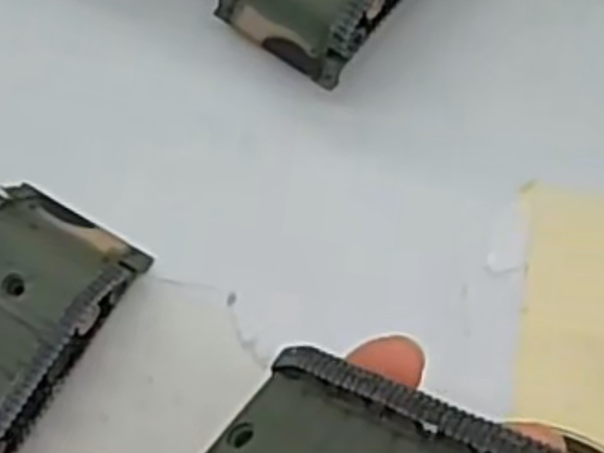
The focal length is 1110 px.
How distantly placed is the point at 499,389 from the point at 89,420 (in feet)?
0.335

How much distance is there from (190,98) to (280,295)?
0.206 ft

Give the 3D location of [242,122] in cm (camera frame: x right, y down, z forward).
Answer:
(-1.6, -2.9, 30.5)

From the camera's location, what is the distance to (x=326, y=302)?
28.8 centimetres

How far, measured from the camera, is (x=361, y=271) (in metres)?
0.290

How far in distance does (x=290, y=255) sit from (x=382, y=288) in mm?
26

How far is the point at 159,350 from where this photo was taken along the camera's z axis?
28.7 cm

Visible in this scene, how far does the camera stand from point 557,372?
0.908ft

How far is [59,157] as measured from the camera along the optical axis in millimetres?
309

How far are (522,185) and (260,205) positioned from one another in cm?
7.0

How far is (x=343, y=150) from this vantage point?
0.982ft

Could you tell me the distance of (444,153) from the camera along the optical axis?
29.8cm

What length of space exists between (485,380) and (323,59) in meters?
0.093

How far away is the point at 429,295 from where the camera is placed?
0.286 metres

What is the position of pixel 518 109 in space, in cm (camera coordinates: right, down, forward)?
(6.0, -3.2, 30.2)

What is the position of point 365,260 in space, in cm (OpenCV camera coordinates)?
(1.7, 0.9, 29.0)

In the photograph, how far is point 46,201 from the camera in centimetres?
30.1
